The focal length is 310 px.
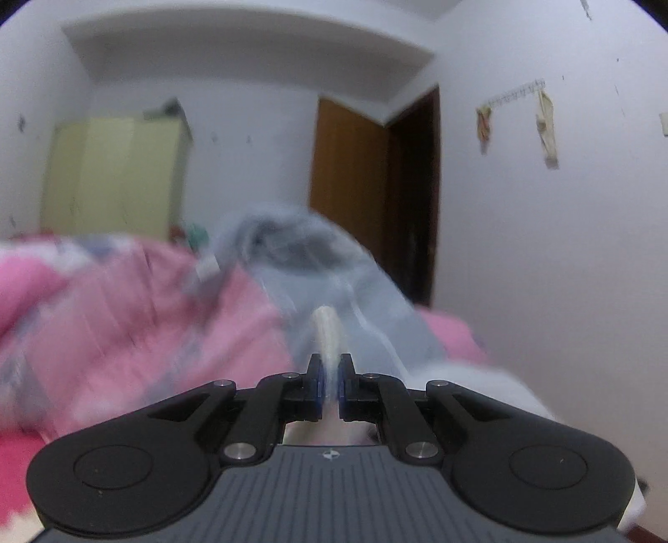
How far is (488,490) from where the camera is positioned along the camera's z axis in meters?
0.042

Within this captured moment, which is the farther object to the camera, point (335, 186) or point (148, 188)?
point (335, 186)

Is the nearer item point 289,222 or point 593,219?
point 289,222

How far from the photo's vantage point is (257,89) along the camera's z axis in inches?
82.21

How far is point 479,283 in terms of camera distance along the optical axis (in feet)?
4.745

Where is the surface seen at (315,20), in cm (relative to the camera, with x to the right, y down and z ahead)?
(-10.8, -173.9, 148.9)

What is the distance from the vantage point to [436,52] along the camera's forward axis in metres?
1.674

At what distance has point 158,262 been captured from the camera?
540 millimetres

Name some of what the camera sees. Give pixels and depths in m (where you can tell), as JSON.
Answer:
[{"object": "yellow wardrobe", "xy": [112, 176], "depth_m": 1.550}, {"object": "white garment", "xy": [328, 329]}, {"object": "wooden door", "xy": [355, 179], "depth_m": 2.237}]

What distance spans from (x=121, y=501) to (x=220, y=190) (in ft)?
7.720

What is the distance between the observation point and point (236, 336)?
44.5cm

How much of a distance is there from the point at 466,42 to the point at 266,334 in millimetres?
2058

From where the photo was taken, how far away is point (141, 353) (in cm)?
46.4

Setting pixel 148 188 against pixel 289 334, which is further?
pixel 148 188

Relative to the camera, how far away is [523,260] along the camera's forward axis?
117.3 cm

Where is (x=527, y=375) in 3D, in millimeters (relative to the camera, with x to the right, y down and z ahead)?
(833, 377, 1105)

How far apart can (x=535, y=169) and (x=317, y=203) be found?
1434 millimetres

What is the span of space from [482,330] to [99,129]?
259.6 centimetres
